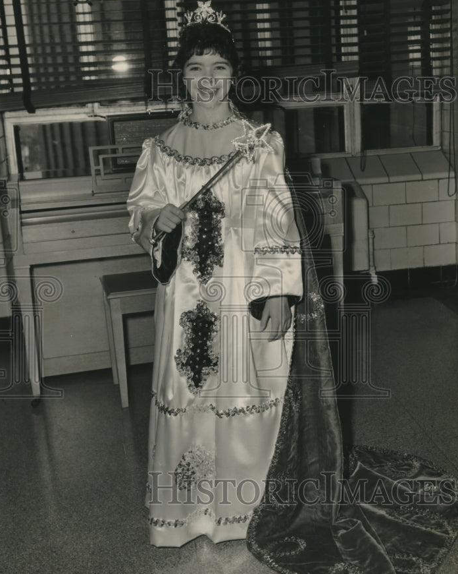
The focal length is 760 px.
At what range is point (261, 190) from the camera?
230cm

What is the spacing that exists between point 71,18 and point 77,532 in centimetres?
301

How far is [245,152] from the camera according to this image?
2277 millimetres

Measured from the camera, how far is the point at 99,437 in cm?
331

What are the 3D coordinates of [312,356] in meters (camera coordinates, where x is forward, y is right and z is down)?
(2.45, 0.27, 0.22)

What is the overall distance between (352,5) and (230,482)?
3320mm

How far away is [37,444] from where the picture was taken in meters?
3.28

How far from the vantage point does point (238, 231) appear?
2322mm

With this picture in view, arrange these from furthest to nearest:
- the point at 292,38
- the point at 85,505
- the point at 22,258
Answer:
the point at 292,38
the point at 22,258
the point at 85,505

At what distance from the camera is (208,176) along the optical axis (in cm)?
230

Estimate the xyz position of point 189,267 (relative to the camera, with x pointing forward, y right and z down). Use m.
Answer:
(2.34, -0.12, -0.06)

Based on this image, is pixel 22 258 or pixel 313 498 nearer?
pixel 313 498

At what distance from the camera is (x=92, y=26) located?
4392mm

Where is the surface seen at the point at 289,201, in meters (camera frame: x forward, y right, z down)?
(2.30, 0.18, -0.26)

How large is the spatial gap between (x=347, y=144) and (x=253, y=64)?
0.91 m

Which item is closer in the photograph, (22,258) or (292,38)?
(22,258)

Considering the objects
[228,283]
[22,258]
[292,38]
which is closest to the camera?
[228,283]

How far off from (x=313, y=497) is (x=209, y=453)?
1.27ft

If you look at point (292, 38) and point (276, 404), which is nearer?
point (276, 404)

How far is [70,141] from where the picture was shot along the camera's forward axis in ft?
22.7

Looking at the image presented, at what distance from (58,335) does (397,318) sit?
1981 millimetres

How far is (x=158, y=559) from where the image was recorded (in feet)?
7.89

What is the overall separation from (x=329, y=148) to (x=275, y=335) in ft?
10.1
